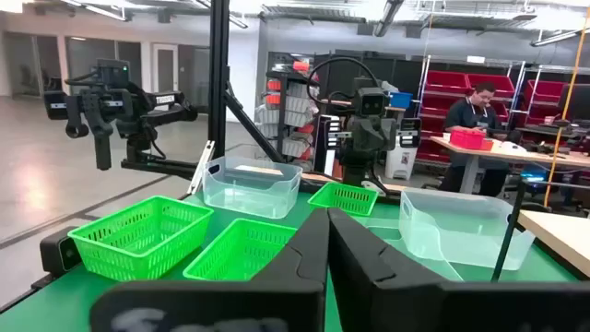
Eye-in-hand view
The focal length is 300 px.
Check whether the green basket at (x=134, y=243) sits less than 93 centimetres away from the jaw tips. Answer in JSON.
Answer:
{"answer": true}
